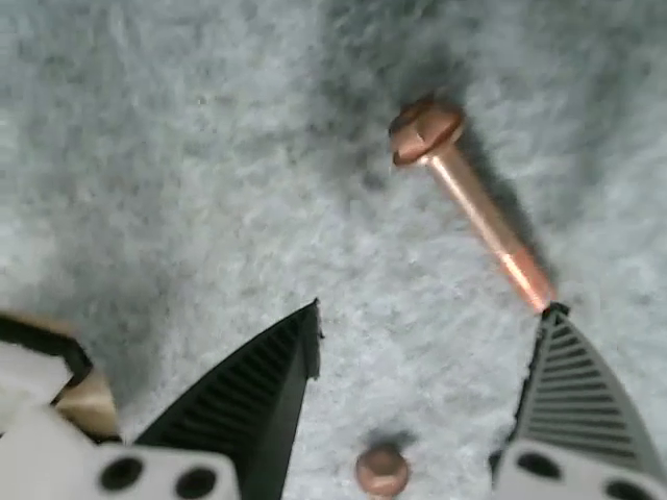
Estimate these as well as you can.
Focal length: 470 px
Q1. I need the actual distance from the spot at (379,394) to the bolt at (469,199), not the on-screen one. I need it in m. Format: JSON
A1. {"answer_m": 0.080}

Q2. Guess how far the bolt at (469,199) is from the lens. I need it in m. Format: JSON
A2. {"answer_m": 0.128}

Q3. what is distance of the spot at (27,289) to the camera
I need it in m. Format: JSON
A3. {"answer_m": 0.164}

